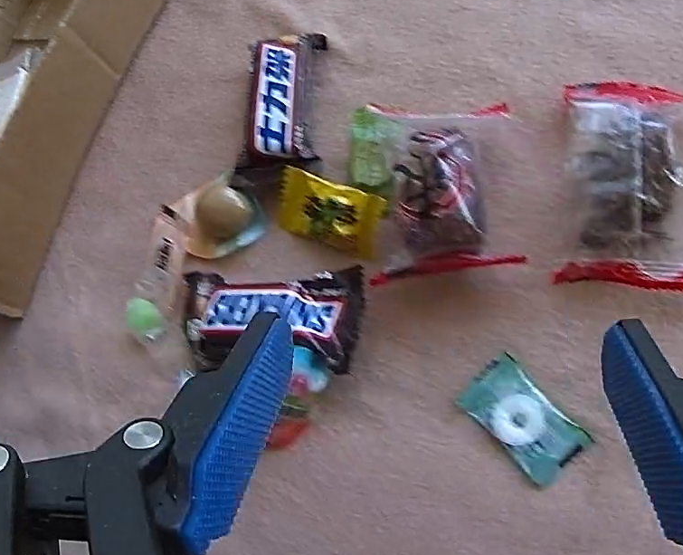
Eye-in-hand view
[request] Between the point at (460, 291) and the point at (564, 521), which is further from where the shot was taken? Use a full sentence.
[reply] From the camera's viewpoint, the farther of the point at (564, 521) and the point at (460, 291) is the point at (460, 291).
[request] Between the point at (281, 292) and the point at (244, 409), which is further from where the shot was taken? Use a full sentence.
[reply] From the camera's viewpoint, the farther of the point at (244, 409) and the point at (281, 292) is the point at (281, 292).
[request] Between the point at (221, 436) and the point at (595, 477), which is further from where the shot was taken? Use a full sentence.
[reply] From the camera's viewpoint, the farther of the point at (595, 477) and the point at (221, 436) is the point at (595, 477).
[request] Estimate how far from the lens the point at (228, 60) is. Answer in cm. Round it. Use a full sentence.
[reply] The picture puts the point at (228, 60) at a depth of 27 cm.
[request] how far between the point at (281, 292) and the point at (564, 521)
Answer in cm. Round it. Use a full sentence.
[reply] The point at (564, 521) lies at a distance from the point at (281, 292) of about 13 cm.
